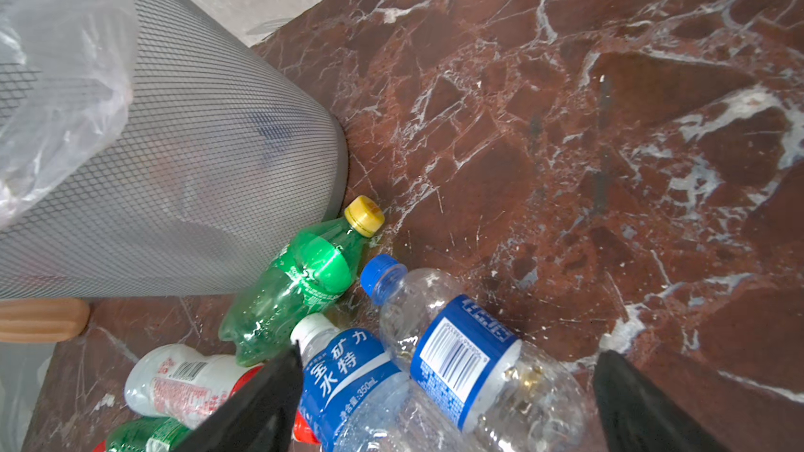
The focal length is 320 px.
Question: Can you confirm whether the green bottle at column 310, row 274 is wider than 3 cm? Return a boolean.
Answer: True

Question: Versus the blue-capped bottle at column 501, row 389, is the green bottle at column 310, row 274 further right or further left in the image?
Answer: left

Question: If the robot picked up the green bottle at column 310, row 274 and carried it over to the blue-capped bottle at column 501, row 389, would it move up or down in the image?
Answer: down

